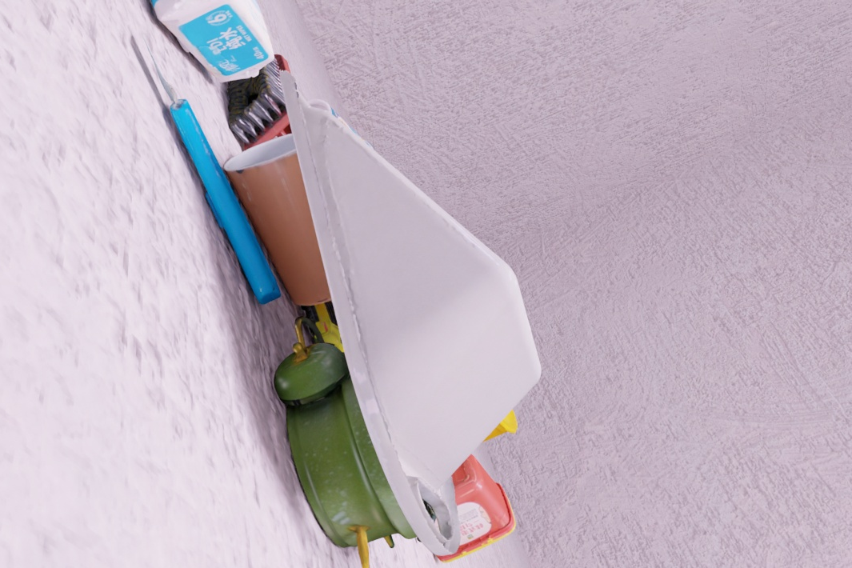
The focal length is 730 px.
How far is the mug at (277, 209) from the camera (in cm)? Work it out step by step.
Opposite edges: (259, 144), (297, 305)
True size across the line of sight ≈ 12.9 cm
Apparent size = √((297 - 259)² + (305 - 144)²) = 165 px
Depth = focal length · true size / apparent size = 730 · 12.9 / 165 = 57.1 cm
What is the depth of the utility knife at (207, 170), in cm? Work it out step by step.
Opposite edges: (140, 39), (272, 300)
True size across the line of sight ≈ 18.8 cm
Apparent size = √((272 - 140)² + (300 - 39)²) = 292 px
Depth = focal length · true size / apparent size = 730 · 18.8 / 292 = 47.0 cm
